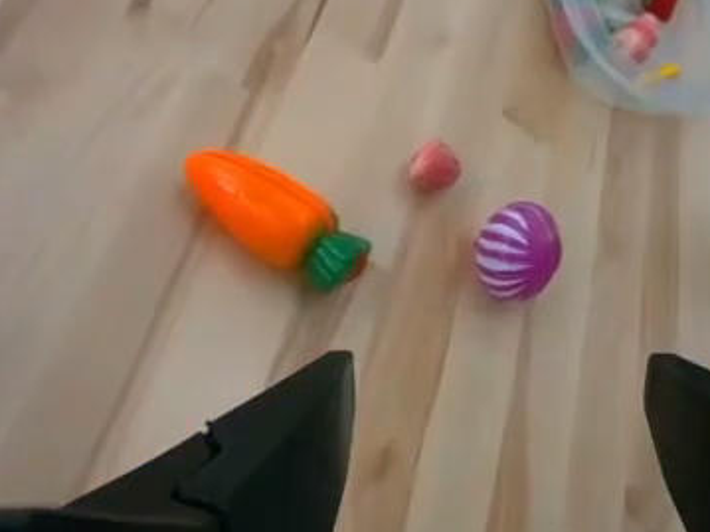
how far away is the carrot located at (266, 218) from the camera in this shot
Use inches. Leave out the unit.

12.2

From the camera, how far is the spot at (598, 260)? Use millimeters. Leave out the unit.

416

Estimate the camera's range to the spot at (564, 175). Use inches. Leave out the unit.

16.9

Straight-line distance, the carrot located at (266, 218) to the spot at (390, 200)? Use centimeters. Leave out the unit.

8.8

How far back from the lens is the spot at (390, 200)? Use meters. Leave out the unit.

0.369

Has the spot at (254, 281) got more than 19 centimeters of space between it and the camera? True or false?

true

